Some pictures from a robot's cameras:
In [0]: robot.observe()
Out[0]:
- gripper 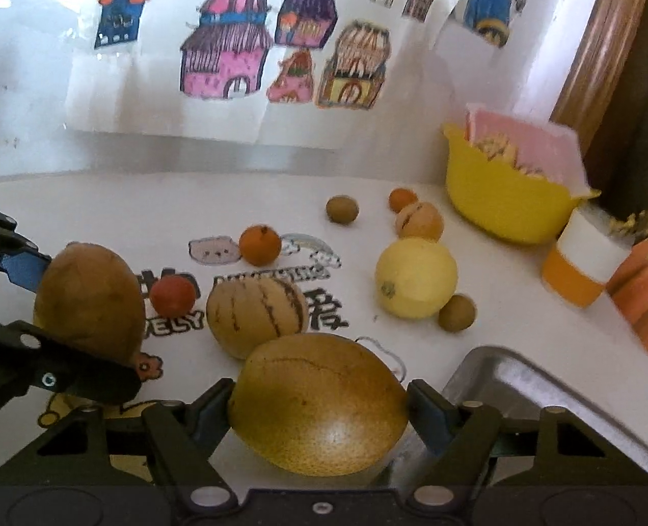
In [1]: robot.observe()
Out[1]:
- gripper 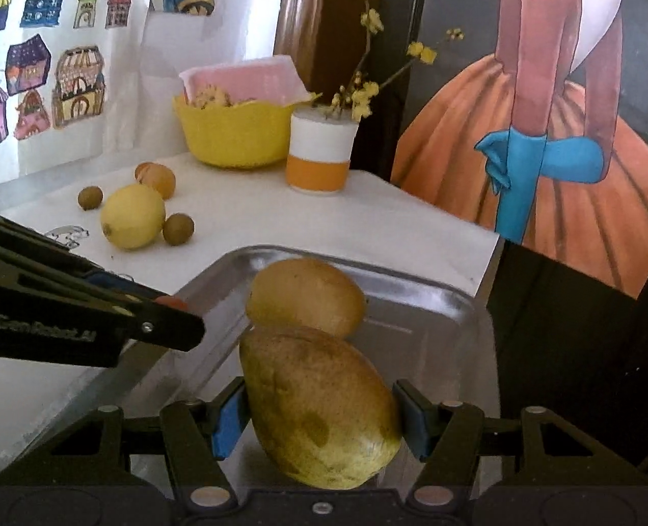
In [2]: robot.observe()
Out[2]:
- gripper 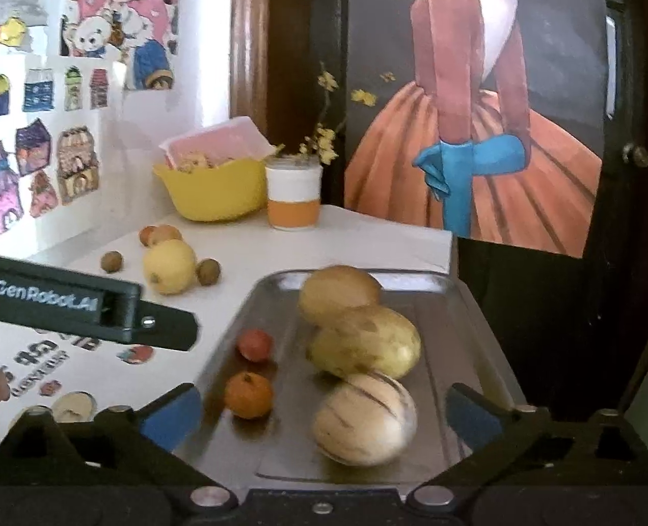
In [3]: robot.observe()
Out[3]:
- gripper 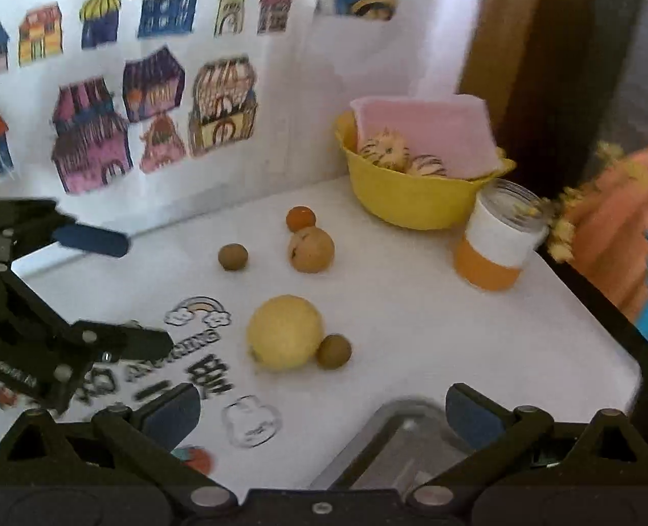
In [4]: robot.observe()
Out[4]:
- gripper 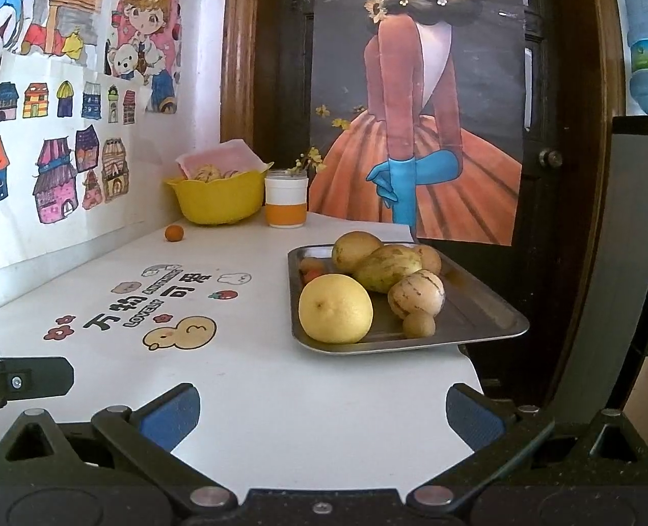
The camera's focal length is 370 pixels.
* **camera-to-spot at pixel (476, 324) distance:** 32.4 cm
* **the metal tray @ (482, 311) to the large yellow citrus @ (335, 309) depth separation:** 8.7 cm
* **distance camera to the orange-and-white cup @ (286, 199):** 69.0 cm
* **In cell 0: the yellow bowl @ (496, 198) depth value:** 38.9 cm
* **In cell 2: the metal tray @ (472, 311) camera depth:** 30.7 cm
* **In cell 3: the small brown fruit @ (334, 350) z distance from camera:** 28.9 cm
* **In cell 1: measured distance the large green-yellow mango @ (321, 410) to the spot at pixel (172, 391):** 10.9 cm
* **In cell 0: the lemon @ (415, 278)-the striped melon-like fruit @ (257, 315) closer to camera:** the striped melon-like fruit
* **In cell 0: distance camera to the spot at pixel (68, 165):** 28.0 cm
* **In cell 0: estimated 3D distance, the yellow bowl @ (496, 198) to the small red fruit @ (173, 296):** 34.6 cm
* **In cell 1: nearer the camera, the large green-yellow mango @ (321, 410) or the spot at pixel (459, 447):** the spot at pixel (459, 447)
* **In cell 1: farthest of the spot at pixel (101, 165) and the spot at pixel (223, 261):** the spot at pixel (101, 165)
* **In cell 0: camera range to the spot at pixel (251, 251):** 25.3 cm
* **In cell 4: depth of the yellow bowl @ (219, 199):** 66.7 cm
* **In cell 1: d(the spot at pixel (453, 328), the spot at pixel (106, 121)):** 47.9 cm
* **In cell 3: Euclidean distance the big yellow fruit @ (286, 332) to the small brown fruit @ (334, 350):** 4.6 cm
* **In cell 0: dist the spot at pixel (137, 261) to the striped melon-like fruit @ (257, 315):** 11.1 cm
